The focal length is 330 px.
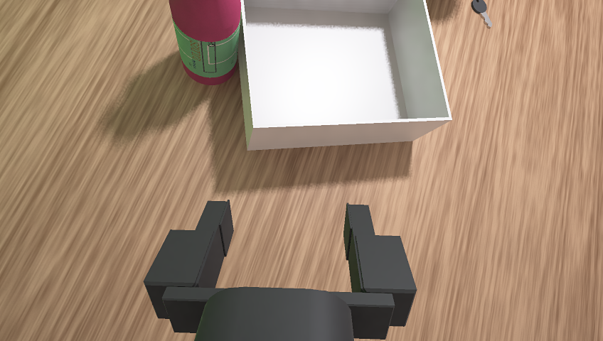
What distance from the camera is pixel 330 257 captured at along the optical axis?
295 mm

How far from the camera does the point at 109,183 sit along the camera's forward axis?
0.266 meters

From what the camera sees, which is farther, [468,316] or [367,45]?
[367,45]

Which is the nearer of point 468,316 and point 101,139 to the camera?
point 101,139

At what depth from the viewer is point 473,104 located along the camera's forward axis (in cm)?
37.2

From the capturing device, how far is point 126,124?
27.9 cm

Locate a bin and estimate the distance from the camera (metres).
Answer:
(338, 72), 0.335 metres

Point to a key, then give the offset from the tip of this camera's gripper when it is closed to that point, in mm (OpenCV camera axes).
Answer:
[481, 10], offset (229, -223, 226)

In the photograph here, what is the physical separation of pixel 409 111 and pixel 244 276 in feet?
0.753

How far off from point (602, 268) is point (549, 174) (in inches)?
4.60

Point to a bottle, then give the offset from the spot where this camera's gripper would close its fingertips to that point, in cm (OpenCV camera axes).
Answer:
(207, 38), offset (-6.0, -12.0, 5.8)

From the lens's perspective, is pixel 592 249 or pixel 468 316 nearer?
pixel 468 316

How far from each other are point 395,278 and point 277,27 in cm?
28.2

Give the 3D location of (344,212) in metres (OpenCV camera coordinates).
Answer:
(0.041, 0.039, 0.308)

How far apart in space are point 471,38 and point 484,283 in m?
0.281

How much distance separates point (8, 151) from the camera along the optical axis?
254mm

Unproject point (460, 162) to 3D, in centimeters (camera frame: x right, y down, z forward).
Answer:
(17.0, -0.9, 35.0)

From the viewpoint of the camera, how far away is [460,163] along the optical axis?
0.350 metres

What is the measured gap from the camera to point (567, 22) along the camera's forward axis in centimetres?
43.9

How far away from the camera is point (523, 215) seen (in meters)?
0.354
